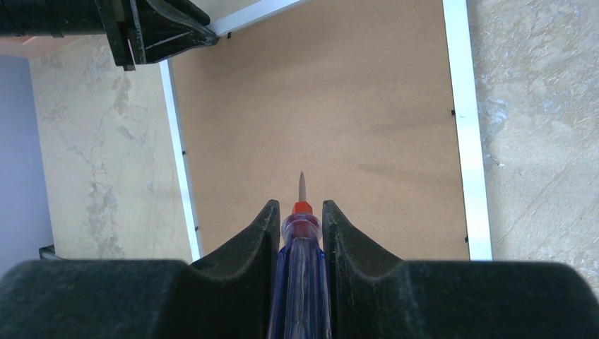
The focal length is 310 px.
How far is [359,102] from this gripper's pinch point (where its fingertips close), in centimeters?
15.5

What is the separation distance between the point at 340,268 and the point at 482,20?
0.237m

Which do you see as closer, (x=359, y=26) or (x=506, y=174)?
(x=506, y=174)

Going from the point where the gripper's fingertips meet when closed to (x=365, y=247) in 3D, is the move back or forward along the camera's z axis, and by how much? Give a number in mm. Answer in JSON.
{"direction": "back", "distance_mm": 62}

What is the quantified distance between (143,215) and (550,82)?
0.503m

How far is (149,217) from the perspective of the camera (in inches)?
18.01

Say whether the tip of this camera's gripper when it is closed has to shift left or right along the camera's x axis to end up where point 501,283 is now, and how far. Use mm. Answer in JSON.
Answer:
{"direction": "right", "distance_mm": 23}

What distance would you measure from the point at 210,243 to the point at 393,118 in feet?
0.892

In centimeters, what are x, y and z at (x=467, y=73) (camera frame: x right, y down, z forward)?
(12.4, -7.7, 23.1)

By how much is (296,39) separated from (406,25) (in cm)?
10.3

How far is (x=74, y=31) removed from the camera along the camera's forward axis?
0.245 meters

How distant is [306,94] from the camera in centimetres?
29.6

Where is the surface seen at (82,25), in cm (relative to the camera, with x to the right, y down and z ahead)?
(-17.8, -12.0, 24.2)

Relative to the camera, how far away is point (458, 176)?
243mm

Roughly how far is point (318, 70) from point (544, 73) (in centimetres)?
17.5

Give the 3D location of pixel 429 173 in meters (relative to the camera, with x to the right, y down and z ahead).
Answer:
(0.102, -0.001, 0.253)

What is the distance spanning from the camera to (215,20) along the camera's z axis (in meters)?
0.343

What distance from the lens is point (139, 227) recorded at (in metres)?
0.473

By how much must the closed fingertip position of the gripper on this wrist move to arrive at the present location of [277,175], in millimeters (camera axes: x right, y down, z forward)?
(-28, -14, 176)

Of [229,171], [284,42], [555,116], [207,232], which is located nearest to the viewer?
[555,116]

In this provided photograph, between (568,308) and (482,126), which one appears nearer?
(568,308)

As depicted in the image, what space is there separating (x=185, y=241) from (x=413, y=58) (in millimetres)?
363

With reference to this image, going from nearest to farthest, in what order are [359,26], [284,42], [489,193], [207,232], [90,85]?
[489,193]
[359,26]
[284,42]
[207,232]
[90,85]

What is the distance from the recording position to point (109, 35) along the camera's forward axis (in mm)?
249

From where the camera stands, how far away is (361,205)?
0.286 m

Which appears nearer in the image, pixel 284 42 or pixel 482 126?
pixel 482 126

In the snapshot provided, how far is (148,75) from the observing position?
413 mm
